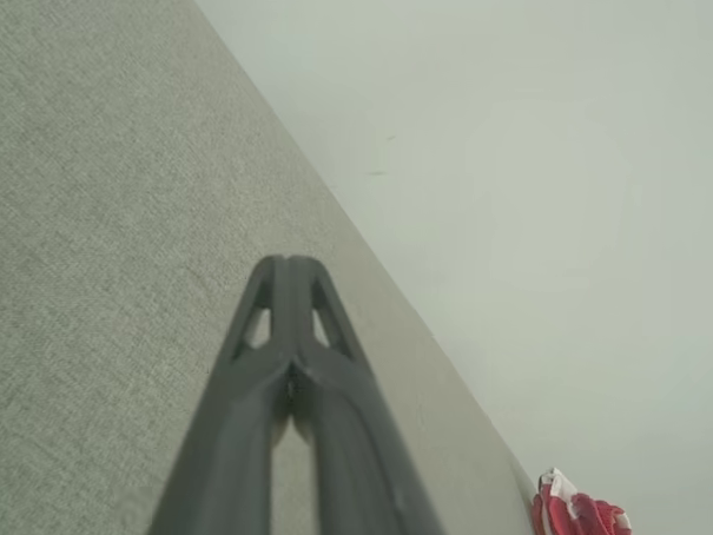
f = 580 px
- Estimate the distance between the camera and the point at column 98, row 226. Give it in cm. Roughly is fine. Digits only.
= 22
- The point at column 608, row 192 and the point at column 521, row 12: which is further from the camera?
= point at column 608, row 192
- How far is the point at column 474, row 251 from me, looking through this camera (cm)? Roughly is fine. Digits only.
= 74
- Which is at a greater distance from the camera, the point at column 93, row 126 or the point at column 595, row 202?
= point at column 595, row 202
- From this vantage point, how far off is the point at column 665, row 0 (cm)? Roughly is fine. Digits only.
= 59
